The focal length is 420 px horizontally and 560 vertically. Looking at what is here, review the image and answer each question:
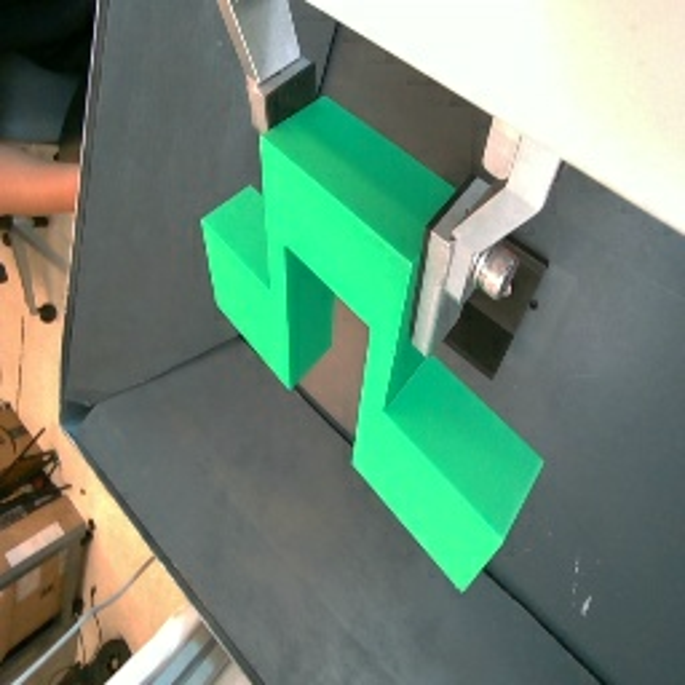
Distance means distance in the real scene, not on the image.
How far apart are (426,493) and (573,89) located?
0.367 ft

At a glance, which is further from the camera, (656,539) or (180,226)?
(180,226)

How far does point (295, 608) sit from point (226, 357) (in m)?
0.24

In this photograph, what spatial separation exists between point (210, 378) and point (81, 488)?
2.49 meters

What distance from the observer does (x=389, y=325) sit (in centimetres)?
12.4

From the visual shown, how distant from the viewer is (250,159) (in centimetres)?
45.3

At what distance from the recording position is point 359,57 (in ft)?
1.37

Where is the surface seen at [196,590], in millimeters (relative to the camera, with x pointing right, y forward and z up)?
(-147, 441, -198)

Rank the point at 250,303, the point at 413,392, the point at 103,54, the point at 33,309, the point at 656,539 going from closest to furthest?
the point at 413,392, the point at 250,303, the point at 656,539, the point at 103,54, the point at 33,309

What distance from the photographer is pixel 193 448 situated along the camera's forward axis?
496 mm

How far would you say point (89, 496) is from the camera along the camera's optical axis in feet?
8.09

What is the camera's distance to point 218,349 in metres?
0.54

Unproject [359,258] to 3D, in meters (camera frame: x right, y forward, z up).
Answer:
(0.007, 0.122, 0.018)

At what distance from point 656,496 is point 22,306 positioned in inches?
113.28

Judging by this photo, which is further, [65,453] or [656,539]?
[65,453]

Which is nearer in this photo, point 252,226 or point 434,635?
point 252,226

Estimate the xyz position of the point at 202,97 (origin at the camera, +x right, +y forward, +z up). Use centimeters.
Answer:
(-13.5, 42.0, 18.6)

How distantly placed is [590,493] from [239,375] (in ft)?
1.28

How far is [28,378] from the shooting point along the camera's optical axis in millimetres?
2472

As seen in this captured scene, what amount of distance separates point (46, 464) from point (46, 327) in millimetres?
737

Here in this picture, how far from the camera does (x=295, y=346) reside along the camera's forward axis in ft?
0.61

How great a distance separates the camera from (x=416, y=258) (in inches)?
4.31

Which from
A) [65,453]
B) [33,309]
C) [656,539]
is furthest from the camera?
[65,453]
